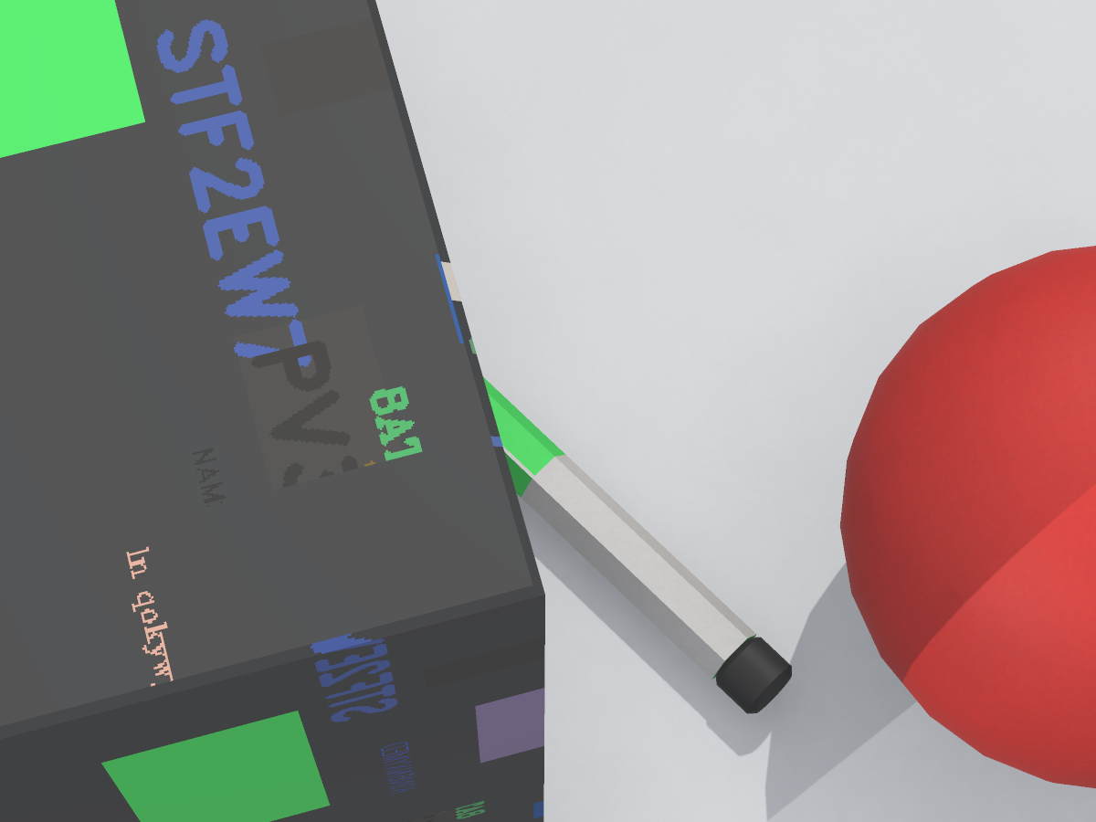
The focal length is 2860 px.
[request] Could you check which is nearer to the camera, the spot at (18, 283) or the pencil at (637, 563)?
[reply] the spot at (18, 283)
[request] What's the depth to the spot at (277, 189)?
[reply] 23.9 cm
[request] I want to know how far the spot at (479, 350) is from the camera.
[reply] 48.5 cm
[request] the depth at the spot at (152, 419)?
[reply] 23.2 cm
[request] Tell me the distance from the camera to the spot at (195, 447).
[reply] 23.2 cm
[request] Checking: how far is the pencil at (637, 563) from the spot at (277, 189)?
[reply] 23.0 cm
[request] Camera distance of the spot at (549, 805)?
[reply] 45.9 cm
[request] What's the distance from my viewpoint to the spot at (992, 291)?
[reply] 42.4 cm
